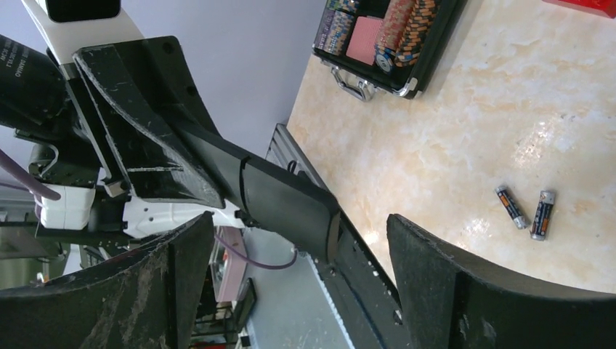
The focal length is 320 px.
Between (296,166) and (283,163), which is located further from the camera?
(283,163)

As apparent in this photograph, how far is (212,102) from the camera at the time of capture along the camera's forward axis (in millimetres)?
739

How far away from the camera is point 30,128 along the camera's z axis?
250 millimetres

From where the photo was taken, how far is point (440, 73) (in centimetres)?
38.3

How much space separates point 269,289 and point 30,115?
0.62 meters

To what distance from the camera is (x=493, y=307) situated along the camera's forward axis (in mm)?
65

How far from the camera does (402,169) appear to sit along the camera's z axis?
42.4 cm

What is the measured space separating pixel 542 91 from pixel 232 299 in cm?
93.4

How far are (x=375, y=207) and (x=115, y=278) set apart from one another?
41.6 centimetres

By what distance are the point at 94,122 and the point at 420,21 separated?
351 mm

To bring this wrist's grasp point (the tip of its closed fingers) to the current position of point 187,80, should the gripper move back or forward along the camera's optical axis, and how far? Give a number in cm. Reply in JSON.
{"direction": "forward", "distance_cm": 6.7}

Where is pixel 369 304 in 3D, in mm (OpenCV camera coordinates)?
(88, 183, 450)

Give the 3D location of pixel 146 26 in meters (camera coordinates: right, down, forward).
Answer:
(-0.317, -0.294, 0.609)

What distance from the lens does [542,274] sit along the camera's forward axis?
0.27m

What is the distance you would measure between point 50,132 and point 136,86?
137 mm

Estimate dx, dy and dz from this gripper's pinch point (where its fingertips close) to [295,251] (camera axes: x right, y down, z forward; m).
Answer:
(-0.023, 0.134, 0.503)

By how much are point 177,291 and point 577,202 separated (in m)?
0.30

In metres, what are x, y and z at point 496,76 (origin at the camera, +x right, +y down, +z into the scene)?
(0.194, -0.103, 0.320)

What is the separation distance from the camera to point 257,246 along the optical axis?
0.87m

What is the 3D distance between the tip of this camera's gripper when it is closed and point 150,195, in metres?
0.12

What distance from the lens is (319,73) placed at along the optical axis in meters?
0.66

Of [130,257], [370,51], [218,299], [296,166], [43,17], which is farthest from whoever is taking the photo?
[218,299]

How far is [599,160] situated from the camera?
240 millimetres

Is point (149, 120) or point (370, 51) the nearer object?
point (149, 120)

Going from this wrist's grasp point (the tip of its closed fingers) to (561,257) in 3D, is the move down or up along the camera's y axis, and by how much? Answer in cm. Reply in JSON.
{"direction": "down", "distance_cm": 4.6}

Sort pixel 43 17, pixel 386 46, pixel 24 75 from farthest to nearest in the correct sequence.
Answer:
pixel 386 46 > pixel 24 75 > pixel 43 17

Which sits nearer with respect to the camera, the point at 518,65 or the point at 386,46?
the point at 518,65
